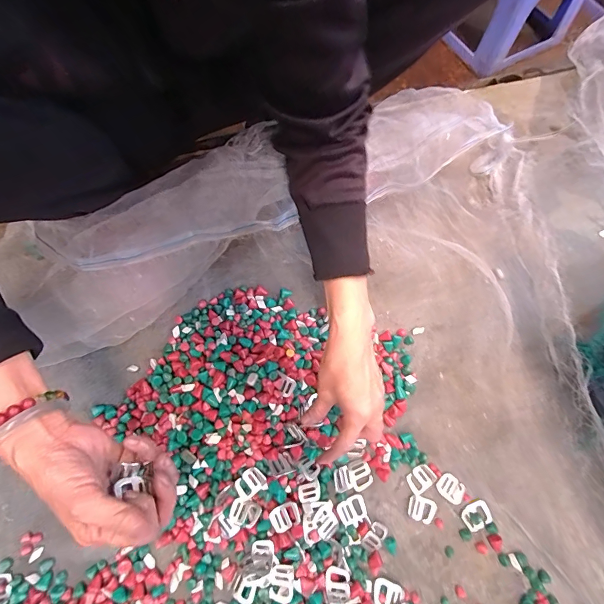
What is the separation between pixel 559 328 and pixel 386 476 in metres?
0.274

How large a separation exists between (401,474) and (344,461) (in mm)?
71

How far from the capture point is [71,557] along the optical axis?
16.33 inches

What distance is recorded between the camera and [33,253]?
520mm

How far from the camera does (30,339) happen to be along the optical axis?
1.110ft

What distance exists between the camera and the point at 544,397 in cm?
48.0

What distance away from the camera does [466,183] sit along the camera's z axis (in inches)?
22.78

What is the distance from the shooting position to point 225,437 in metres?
0.437

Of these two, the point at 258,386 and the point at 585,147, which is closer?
the point at 258,386

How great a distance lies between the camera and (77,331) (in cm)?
42.2

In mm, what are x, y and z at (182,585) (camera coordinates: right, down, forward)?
(-131, 310, 409)

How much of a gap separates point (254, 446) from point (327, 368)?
146mm

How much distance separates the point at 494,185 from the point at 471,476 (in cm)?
41.6

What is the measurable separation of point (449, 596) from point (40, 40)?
598 millimetres

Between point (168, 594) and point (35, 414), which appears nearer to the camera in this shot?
point (35, 414)

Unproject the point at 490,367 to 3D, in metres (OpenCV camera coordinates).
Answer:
(0.244, 0.085, 0.483)

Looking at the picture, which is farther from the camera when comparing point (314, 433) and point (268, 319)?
point (268, 319)

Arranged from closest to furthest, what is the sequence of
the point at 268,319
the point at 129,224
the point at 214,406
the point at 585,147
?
1. the point at 129,224
2. the point at 214,406
3. the point at 268,319
4. the point at 585,147

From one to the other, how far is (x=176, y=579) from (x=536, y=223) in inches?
24.31

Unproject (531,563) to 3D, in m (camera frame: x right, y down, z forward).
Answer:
(0.265, 0.302, 0.431)

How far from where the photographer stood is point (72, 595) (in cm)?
39.3

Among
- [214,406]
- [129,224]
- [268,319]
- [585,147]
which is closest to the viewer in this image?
[129,224]

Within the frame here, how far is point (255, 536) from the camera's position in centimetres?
41.8
